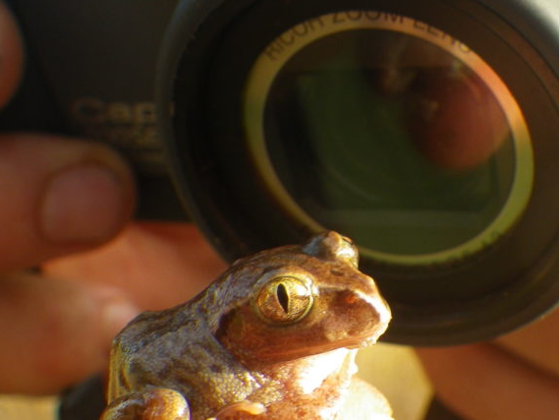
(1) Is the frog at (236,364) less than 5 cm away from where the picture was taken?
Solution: no
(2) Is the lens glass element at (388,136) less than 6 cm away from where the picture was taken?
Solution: no
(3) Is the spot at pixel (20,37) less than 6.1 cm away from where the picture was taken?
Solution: no
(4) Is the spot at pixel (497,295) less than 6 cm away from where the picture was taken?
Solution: no
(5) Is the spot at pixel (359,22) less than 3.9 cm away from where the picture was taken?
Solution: no
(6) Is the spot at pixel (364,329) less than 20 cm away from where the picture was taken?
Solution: yes
